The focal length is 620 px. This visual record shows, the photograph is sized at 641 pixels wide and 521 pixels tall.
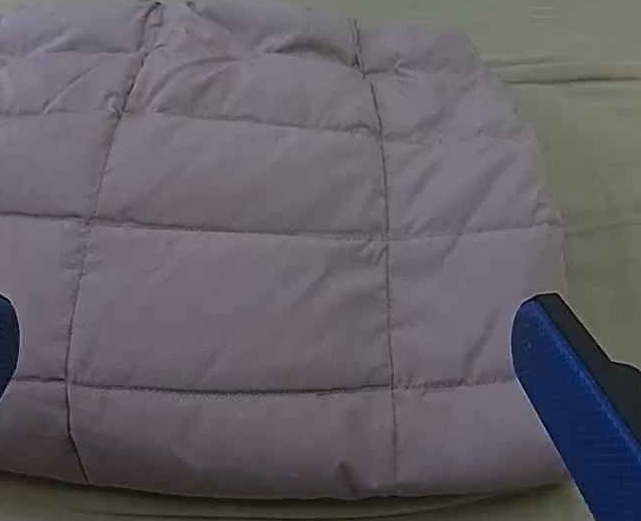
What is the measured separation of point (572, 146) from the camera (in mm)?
398

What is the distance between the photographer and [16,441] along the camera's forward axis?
0.23m

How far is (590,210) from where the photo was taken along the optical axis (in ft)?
1.19

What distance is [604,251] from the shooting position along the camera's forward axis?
0.34 meters

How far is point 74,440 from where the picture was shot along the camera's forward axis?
0.23 m

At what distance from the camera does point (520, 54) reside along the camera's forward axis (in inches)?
19.63

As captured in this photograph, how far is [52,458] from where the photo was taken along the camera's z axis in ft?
0.75

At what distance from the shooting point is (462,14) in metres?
0.54

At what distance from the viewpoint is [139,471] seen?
0.756 feet
